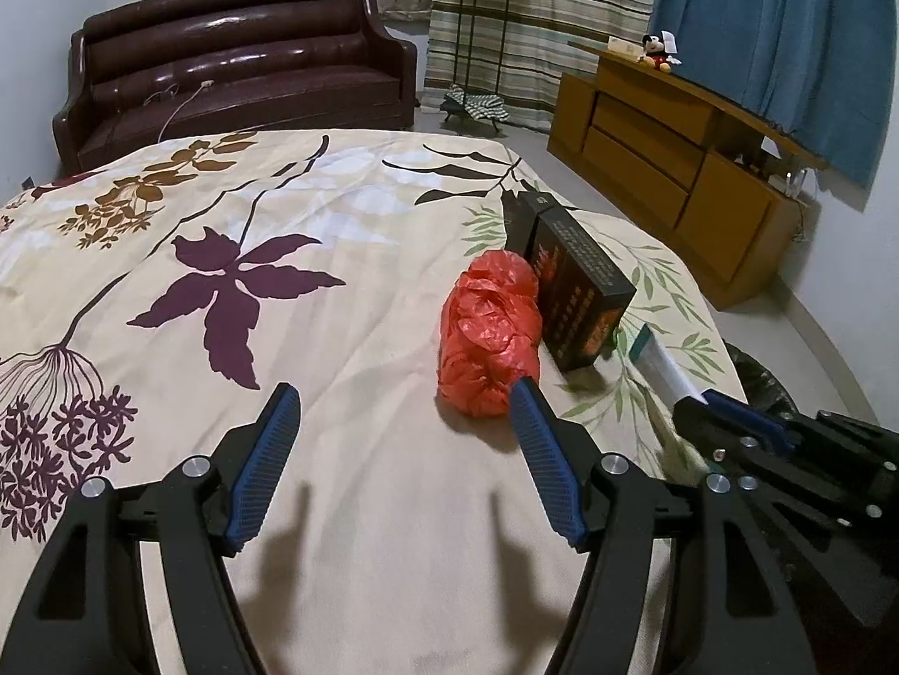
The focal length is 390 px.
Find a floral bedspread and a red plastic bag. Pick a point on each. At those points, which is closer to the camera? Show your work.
Floral bedspread: at (121, 316), depth: about 18.4 cm
Red plastic bag: at (491, 321), depth: about 14.8 cm
Compare the depths: 14.8 < 18.4
Closer to the camera: red plastic bag
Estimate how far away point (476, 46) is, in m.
1.921
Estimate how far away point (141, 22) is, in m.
1.332
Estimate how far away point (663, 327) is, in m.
0.199
